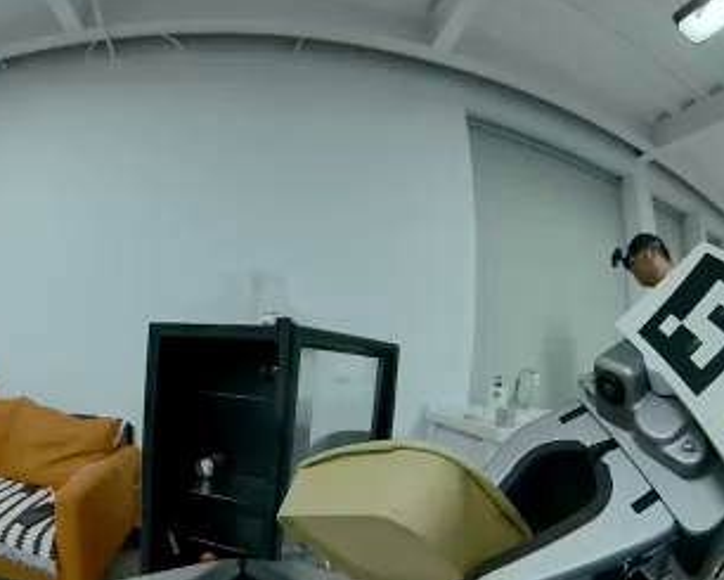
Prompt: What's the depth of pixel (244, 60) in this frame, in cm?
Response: 176.0 cm

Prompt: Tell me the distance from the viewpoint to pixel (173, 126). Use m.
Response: 1.567 m

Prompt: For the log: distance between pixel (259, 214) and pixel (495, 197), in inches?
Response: 52.4 in

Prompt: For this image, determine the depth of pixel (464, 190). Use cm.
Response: 199.6 cm

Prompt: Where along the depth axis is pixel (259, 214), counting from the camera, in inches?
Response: 62.7 in

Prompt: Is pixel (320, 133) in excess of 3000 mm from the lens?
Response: no

